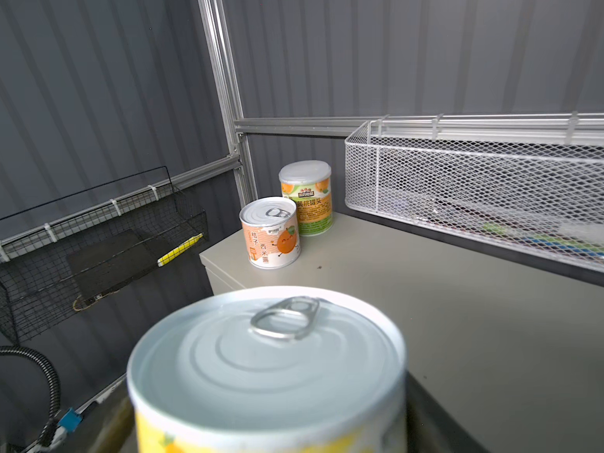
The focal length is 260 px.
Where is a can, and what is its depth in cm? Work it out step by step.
Pixel: (268, 368)
Edge pixels: (127, 369), (405, 369)
Apparent size = 405 - 127 = 278 px
Physical size ≈ 7.5 cm
Depth = focal length × physical size / apparent size = 260 × 7.5 / 278 = 7.0 cm
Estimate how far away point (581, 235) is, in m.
0.280
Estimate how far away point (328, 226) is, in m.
0.394
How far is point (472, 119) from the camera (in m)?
0.366
